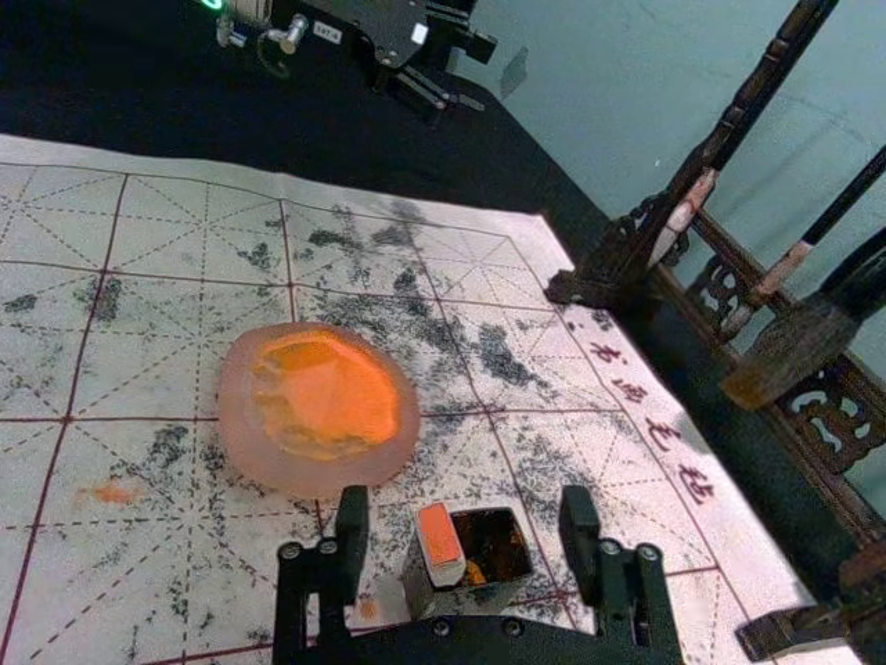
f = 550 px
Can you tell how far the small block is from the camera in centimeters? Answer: roughly 17.4 centimetres
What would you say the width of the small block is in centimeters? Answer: roughly 1.2 centimetres
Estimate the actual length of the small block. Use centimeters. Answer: roughly 2.6 centimetres
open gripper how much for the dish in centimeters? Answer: roughly 9.5 centimetres
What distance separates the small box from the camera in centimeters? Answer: roughly 19.1 centimetres
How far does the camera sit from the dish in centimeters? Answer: roughly 23.1 centimetres
